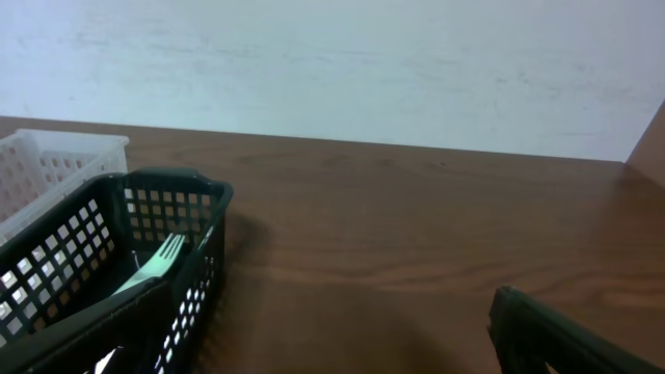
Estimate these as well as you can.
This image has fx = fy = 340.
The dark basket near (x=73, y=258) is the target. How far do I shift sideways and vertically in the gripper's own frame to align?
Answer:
You'd move 20.8 cm left and 9.4 cm down.
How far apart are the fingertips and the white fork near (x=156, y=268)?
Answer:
My estimate: 25.9 cm.
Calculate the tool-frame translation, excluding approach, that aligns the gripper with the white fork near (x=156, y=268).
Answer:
The gripper should go 15.6 cm left and 12.0 cm down.
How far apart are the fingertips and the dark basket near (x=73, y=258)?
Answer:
My estimate: 27.2 cm.
